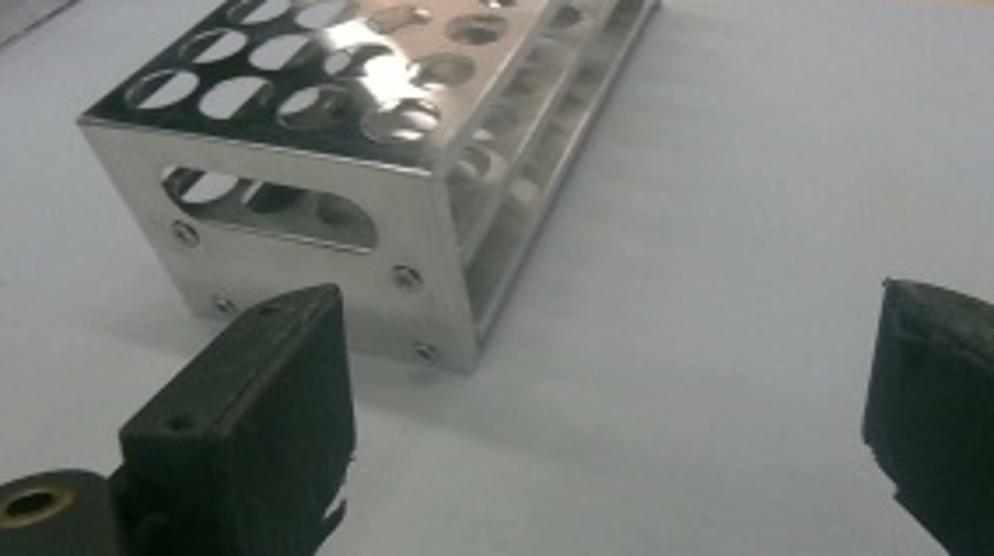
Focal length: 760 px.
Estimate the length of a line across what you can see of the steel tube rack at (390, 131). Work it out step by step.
Real size ≈ 11.7 cm
Edge pixels: (219, 11), (557, 182)
Apparent size = √((557 − 219)² + (182 − 11)²) = 379 px
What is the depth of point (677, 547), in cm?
18.7
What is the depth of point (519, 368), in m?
0.23
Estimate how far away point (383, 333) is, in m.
0.22
